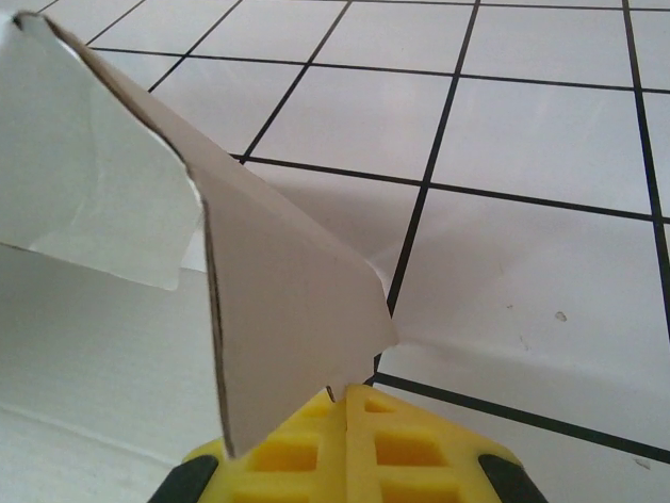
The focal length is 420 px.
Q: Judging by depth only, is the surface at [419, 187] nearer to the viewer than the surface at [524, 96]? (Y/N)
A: Y
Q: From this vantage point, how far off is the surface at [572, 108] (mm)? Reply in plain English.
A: Approximately 231mm.
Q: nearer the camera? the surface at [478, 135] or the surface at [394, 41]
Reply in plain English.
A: Should be the surface at [478, 135].
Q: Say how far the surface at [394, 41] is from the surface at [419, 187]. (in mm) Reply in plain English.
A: It comes to 148mm.
